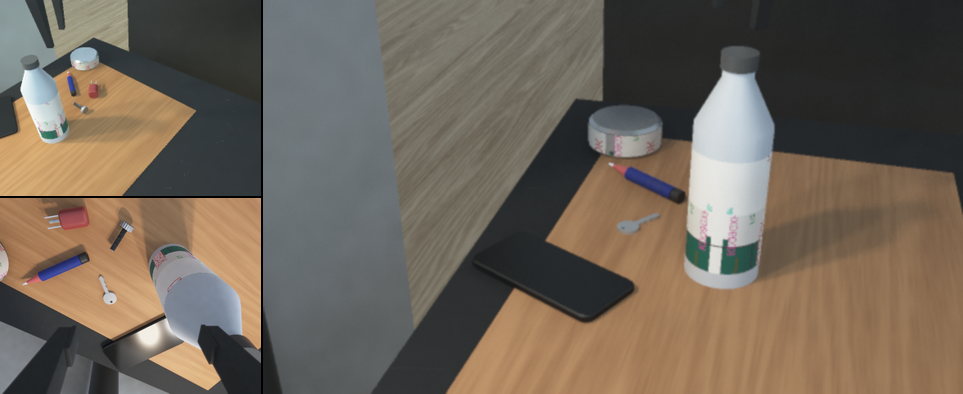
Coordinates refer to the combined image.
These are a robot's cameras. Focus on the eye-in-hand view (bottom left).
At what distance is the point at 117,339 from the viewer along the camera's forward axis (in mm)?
367

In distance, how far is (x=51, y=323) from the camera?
1.154 feet

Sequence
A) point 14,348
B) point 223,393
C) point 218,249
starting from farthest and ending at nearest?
point 14,348, point 223,393, point 218,249

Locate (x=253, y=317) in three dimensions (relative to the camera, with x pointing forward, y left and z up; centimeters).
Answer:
(36.4, -21.8, -3.7)

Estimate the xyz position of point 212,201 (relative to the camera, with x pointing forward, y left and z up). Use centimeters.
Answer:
(27.5, -11.0, 12.7)

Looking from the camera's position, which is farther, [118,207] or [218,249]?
[218,249]

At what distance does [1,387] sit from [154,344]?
0.442 metres

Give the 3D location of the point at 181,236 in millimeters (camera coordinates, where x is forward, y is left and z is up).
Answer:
(294, -74, 85)

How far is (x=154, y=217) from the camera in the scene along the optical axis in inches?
11.05

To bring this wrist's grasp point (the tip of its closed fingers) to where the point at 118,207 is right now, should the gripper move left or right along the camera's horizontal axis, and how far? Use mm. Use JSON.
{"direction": "left", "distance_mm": 21}

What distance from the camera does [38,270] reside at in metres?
0.306

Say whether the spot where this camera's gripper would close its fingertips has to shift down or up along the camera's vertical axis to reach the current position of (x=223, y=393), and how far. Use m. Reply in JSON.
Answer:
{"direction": "down", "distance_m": 0.197}

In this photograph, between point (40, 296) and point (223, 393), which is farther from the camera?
point (223, 393)

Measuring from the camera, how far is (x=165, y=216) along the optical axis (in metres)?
0.281

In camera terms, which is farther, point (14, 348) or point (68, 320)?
point (14, 348)

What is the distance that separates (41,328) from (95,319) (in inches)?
3.74

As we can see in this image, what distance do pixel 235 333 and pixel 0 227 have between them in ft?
1.003

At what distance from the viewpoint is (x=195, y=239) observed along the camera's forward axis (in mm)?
297

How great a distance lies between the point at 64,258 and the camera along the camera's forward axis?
0.300m

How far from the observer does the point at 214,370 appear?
42.0cm

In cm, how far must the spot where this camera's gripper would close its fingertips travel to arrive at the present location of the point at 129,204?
21.6

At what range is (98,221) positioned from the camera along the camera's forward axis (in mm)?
279

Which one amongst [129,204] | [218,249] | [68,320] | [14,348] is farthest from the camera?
[14,348]

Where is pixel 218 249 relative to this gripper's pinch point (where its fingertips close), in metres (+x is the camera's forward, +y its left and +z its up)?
(0.198, -0.127, 0.088)

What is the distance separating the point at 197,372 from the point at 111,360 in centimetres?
17.9

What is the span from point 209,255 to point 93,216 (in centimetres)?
17.9

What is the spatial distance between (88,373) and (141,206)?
2.085ft
